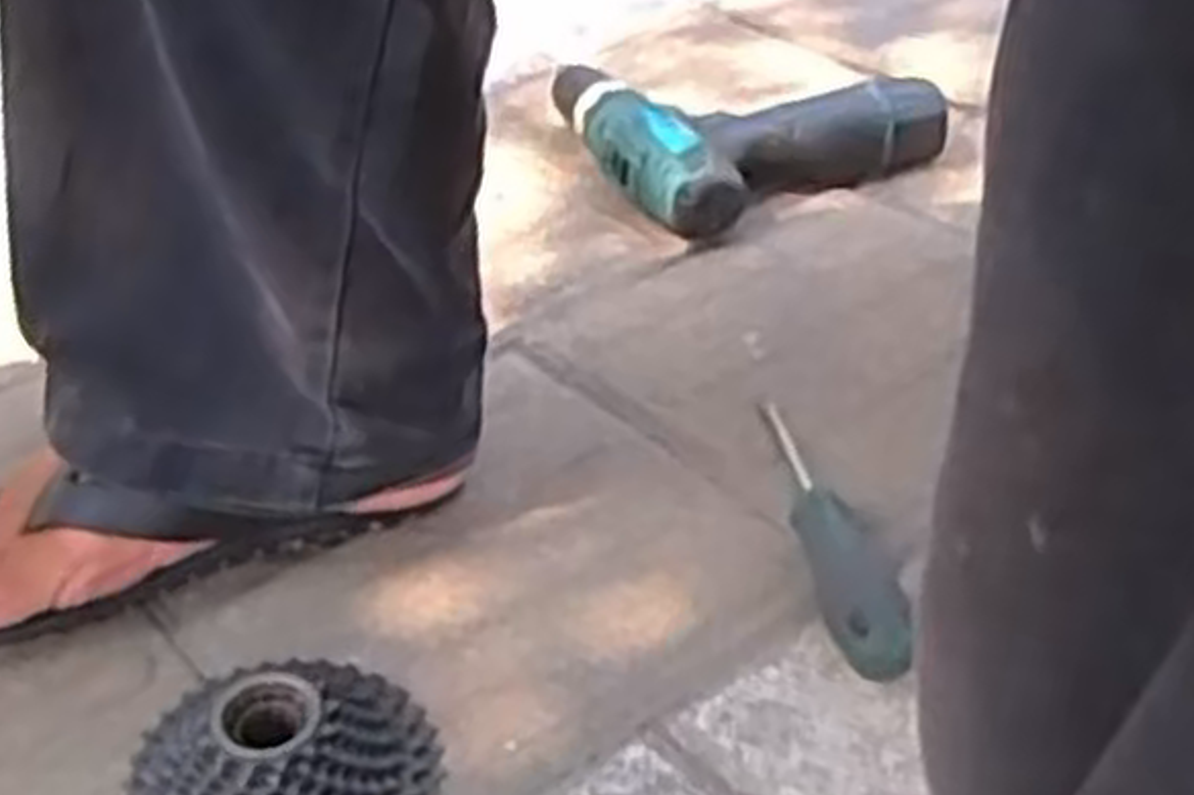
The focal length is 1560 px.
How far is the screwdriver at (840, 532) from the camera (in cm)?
68.8
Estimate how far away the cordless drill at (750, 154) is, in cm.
95.8
